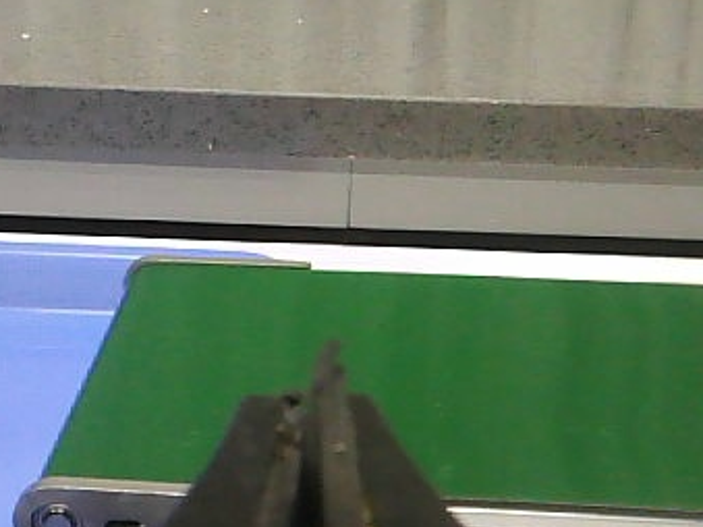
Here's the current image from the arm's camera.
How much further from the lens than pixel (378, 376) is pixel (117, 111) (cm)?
22.5 cm more distance.
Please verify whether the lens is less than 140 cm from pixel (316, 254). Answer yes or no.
Yes
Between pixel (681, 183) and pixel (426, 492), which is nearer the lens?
Pixel (426, 492).
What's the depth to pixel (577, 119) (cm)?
About 59.6 cm from the camera.
